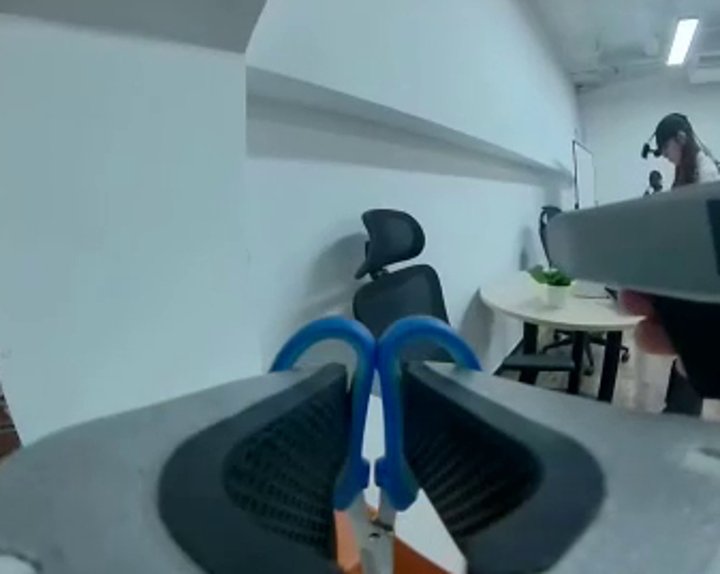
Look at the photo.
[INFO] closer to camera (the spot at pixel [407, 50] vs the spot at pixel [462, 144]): The spot at pixel [407, 50].
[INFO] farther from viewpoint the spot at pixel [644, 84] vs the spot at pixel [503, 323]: The spot at pixel [644, 84].
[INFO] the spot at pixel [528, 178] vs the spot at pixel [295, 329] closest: The spot at pixel [295, 329].
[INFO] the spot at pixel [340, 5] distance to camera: 0.61 meters.
